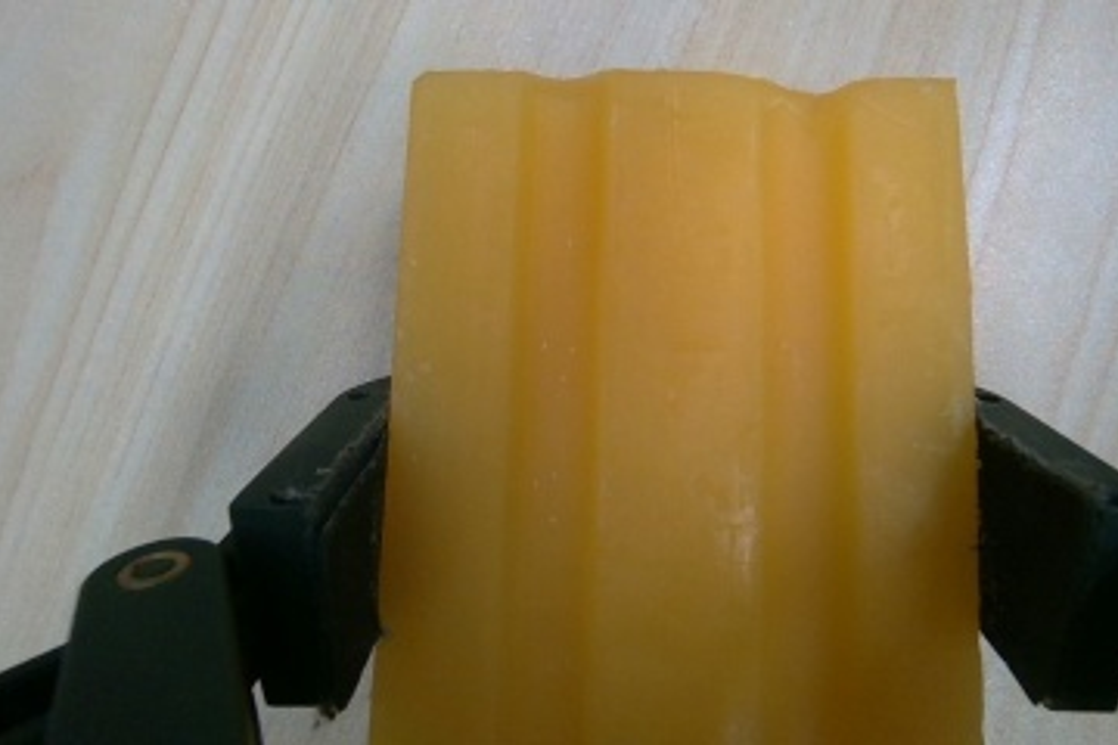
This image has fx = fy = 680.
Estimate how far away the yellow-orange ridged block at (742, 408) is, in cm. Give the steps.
Actual span ≈ 6.5 cm
Edges: (389, 408), (973, 408)
Span in pixels = 973 − 389 = 584 px
Depth = focal length × actual span ÷ span in pixels = 680 × 6.5 ÷ 584 = 7.6 cm
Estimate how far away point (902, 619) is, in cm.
7.1
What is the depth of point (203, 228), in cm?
12.0
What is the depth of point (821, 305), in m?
0.074
